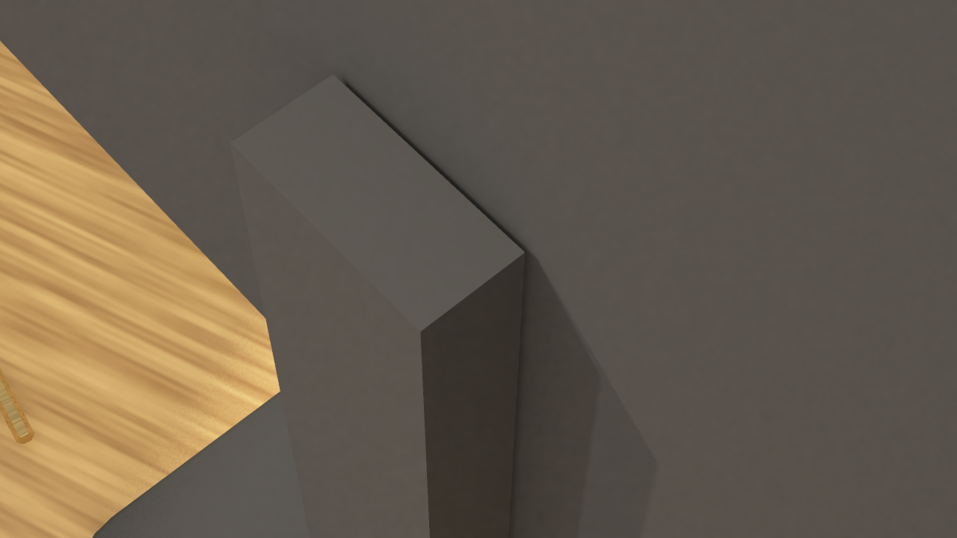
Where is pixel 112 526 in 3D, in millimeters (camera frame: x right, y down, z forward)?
(-124, 87, 560)

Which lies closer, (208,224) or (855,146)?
(855,146)

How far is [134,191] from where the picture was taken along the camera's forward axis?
646mm

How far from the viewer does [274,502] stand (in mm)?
565

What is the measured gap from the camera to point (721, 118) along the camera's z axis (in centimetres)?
22.5

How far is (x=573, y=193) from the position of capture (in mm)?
273

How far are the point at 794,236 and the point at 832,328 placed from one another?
0.63 inches

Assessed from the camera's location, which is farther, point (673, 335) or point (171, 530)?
point (171, 530)

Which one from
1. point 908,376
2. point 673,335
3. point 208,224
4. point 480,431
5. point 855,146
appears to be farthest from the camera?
point 208,224

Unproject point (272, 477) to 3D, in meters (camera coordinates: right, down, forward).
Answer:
(-0.071, 0.072, 0.570)

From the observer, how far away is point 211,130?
409 mm

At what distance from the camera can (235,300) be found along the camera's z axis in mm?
620

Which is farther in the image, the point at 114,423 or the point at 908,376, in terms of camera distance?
the point at 114,423

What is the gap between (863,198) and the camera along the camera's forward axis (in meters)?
0.210

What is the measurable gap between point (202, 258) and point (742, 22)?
444 mm

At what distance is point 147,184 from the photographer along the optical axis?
1.608 feet

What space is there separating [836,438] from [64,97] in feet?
1.056

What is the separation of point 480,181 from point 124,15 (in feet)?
0.485

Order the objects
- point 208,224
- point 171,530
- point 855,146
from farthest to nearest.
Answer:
1. point 171,530
2. point 208,224
3. point 855,146

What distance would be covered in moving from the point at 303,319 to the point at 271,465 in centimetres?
23.8

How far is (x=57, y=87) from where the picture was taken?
506 mm

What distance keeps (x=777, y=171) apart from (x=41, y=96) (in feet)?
1.647

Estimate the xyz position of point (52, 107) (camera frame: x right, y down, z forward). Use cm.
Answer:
(-17.2, -6.5, 66.7)
